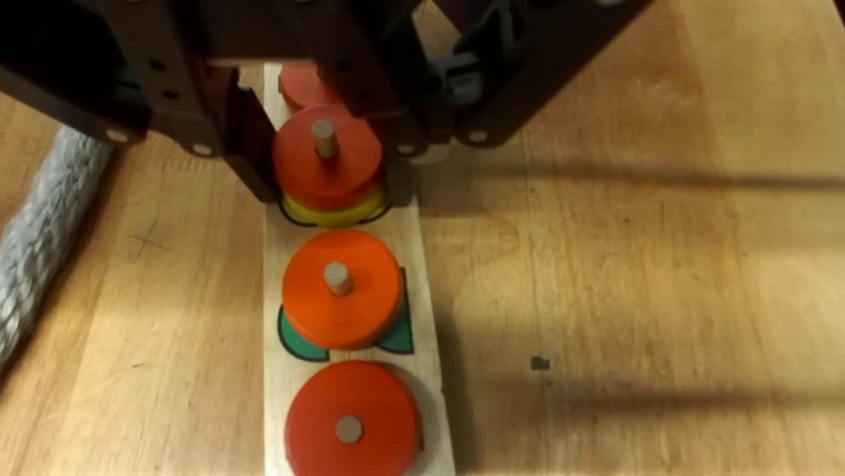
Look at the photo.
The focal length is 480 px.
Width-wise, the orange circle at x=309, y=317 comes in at 3.5 cm.
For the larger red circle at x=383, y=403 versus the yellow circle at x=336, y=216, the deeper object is the yellow circle.
